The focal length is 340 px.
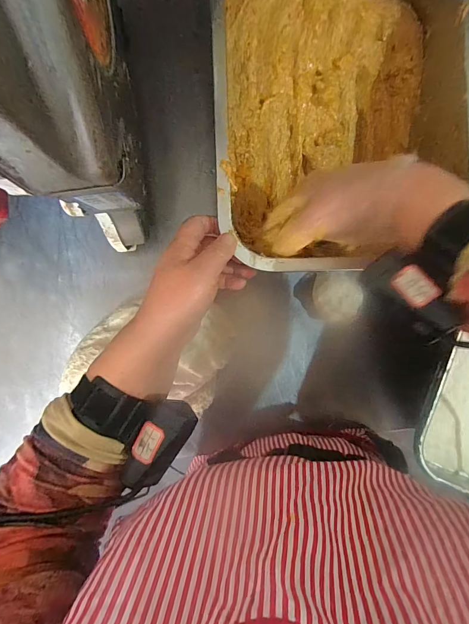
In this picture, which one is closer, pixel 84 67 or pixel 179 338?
pixel 84 67

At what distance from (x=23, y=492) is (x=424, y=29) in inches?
23.54

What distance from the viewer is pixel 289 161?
16.53 inches

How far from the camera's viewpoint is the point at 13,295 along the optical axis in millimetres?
450

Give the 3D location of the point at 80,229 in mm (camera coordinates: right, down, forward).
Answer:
(-204, -110, 455)

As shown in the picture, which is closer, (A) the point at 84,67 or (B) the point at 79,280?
(A) the point at 84,67

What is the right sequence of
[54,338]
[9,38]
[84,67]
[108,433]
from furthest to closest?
[54,338], [108,433], [84,67], [9,38]

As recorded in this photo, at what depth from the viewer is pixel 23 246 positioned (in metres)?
0.453

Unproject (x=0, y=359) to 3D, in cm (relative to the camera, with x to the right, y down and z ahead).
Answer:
(-29.8, 6.1, 44.1)

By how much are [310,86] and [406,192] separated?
0.239 meters

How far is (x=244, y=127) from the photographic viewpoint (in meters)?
0.375

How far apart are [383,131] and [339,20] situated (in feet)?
0.438

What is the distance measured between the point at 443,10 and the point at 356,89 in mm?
106

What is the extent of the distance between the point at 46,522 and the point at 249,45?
0.477 metres

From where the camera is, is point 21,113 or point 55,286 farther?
point 55,286

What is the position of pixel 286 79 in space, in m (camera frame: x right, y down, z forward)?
(0.059, -0.260, 0.370)

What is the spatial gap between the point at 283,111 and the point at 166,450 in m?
0.371

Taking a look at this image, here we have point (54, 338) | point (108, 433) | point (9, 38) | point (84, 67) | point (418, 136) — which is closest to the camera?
point (9, 38)

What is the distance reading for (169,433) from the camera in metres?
0.257

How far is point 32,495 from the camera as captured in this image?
250 millimetres

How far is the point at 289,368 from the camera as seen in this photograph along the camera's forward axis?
463 mm

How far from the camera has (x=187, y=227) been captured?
30.2 centimetres

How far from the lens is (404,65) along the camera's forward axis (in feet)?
1.266
